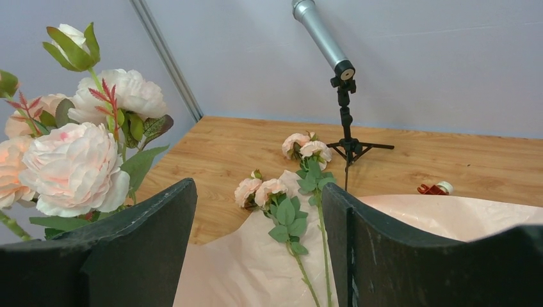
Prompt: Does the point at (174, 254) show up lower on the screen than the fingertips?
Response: Yes.

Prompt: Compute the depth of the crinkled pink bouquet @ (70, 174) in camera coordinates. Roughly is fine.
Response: Approximately 180 mm.

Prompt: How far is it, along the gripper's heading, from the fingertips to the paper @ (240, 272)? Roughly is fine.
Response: Approximately 63 mm.

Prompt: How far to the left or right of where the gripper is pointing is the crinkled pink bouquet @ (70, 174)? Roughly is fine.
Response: Left 125 mm.

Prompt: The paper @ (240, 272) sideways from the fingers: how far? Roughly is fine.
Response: Left 44 mm.

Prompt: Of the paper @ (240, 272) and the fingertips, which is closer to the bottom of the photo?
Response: The paper @ (240, 272).

